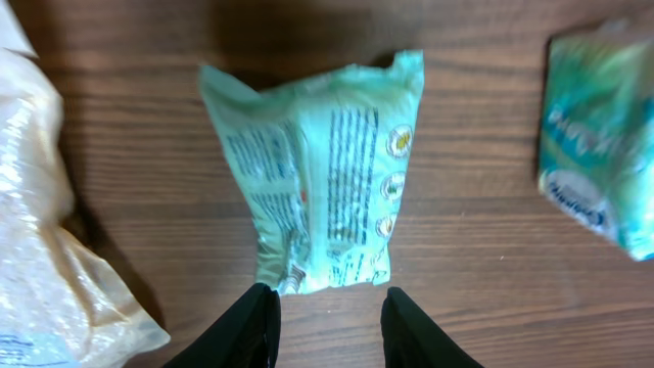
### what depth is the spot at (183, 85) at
0.136 m

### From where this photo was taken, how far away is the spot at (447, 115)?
0.146 m

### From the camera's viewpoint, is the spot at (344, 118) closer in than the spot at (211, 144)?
yes

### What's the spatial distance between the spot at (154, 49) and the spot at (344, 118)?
0.080 m

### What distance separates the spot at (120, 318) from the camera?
0.180 m

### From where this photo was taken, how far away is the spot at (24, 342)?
0.170 m

